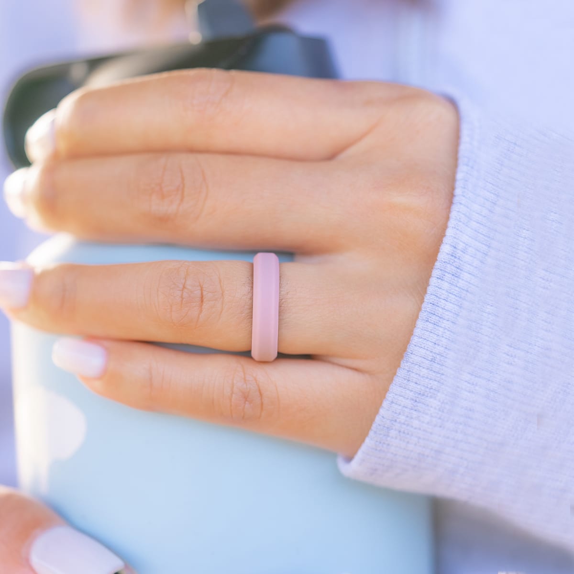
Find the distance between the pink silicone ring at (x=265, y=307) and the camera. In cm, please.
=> 16.2 centimetres
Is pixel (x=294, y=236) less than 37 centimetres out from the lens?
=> yes
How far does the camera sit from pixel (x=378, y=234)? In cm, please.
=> 16.9 centimetres
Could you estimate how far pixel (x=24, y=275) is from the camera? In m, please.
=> 0.179 metres
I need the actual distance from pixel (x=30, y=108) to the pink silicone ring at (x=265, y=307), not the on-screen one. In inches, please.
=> 3.5 inches
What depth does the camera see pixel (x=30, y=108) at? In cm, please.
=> 20.8 centimetres
